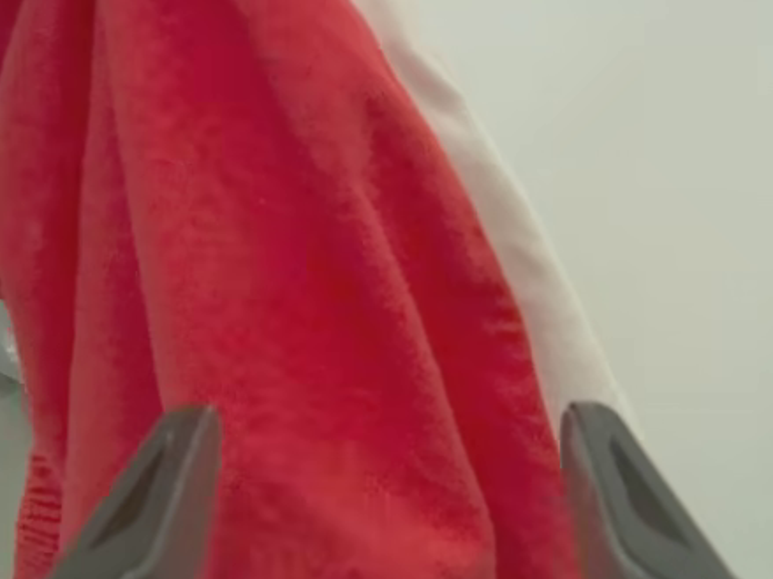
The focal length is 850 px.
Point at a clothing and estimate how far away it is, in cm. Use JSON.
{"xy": [235, 259], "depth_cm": 13.9}
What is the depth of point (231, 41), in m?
0.133
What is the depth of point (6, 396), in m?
1.029
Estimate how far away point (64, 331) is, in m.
0.160
